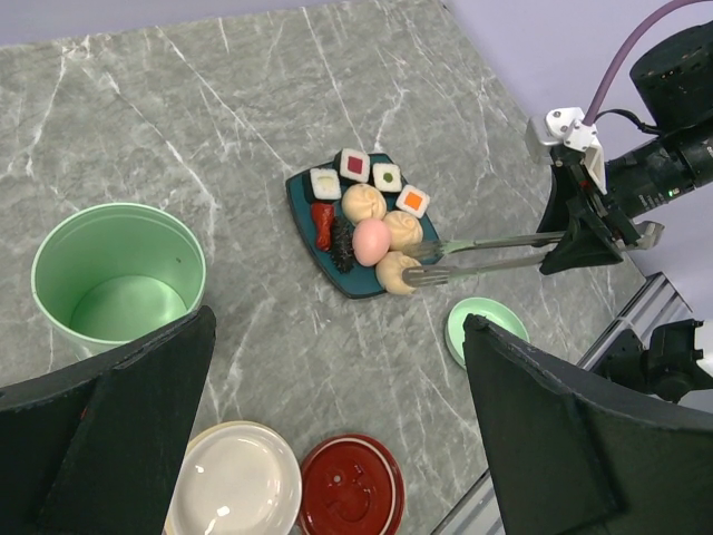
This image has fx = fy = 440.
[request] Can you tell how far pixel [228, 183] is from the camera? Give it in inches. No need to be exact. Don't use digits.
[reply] twenty-one inches
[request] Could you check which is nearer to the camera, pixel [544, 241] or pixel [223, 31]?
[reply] pixel [544, 241]
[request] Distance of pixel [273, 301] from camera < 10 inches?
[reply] no
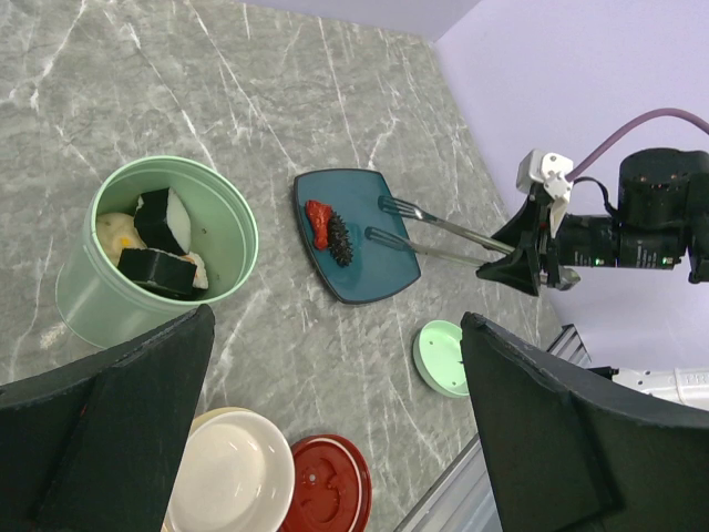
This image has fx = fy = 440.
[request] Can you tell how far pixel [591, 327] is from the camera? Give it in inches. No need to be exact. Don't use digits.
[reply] thirty-seven inches
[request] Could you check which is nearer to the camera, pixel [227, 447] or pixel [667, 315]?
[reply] pixel [227, 447]
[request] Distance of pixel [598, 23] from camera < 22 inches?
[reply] no
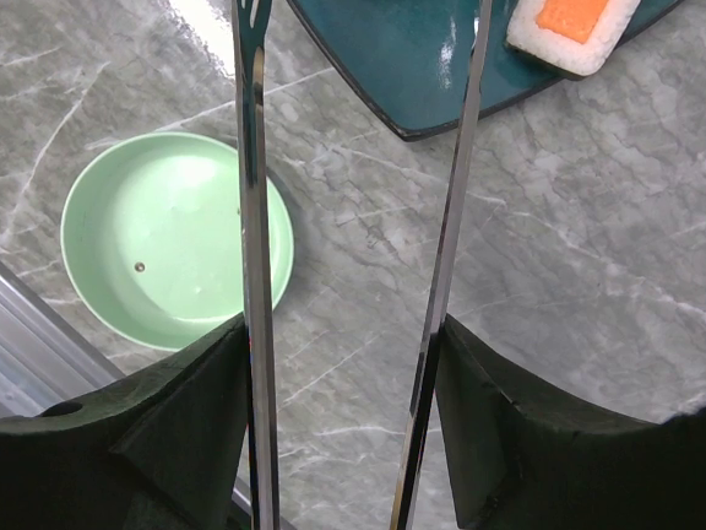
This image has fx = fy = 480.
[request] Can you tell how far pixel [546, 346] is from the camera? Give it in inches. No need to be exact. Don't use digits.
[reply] eleven inches
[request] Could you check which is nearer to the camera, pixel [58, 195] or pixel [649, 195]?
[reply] pixel [649, 195]
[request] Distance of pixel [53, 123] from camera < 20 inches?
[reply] yes
